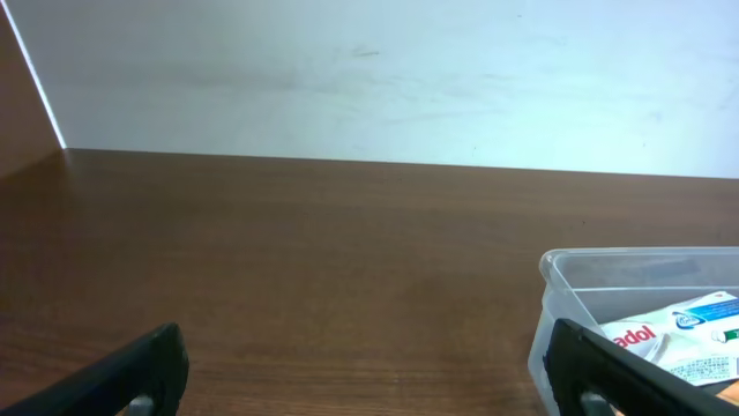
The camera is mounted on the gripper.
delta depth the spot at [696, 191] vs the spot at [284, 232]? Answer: 12.7 centimetres
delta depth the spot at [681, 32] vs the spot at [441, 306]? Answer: 16.6 centimetres
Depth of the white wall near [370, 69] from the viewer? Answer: 56.0 centimetres
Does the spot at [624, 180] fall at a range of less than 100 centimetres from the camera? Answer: yep
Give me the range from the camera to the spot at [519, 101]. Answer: 56.9 centimetres
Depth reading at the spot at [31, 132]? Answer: 59.5 centimetres
